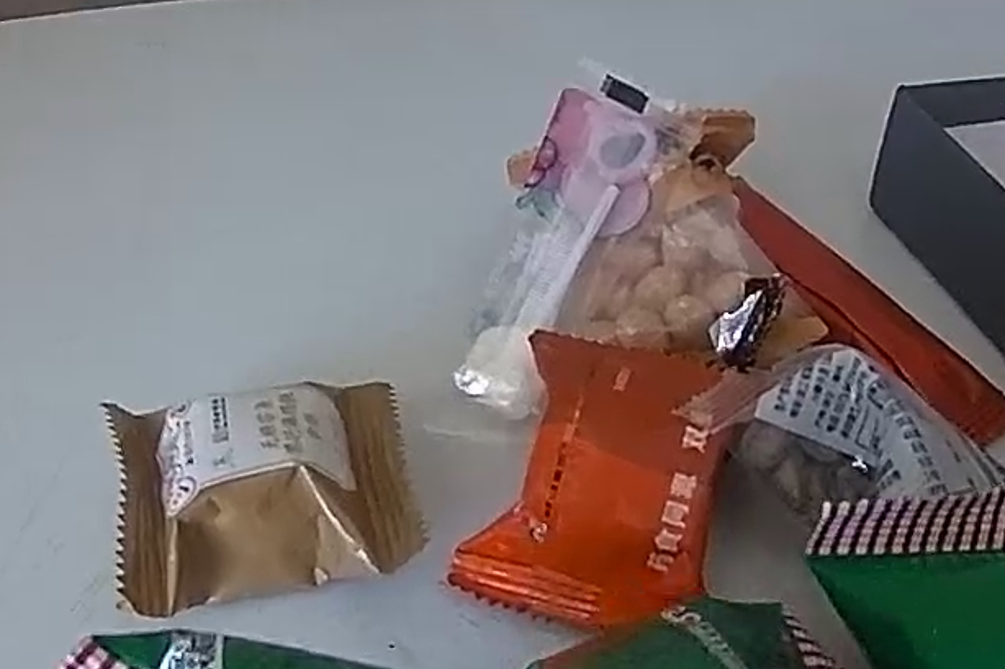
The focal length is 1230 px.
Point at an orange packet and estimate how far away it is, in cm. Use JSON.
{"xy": [603, 540], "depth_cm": 23.7}
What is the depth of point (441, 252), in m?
0.338
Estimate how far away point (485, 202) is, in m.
0.355
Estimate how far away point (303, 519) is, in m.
0.238
